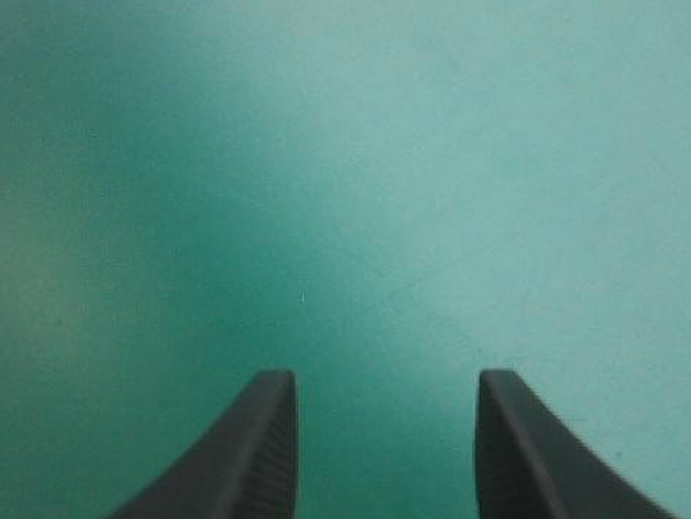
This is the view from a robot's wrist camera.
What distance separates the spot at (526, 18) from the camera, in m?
0.410m.

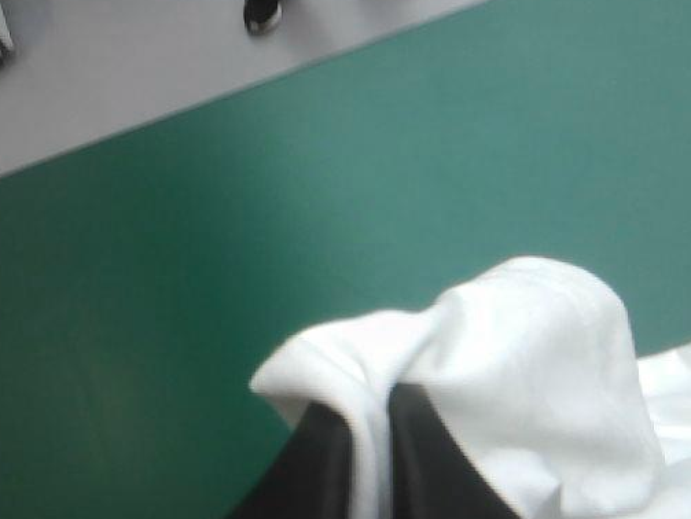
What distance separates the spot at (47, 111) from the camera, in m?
1.883m.

